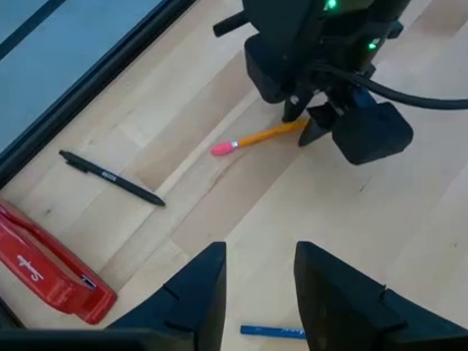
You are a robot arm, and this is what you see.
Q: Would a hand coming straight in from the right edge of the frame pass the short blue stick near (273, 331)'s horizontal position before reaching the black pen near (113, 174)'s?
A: yes
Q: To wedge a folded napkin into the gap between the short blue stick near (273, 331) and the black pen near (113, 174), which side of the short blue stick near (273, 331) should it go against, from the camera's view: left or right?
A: left
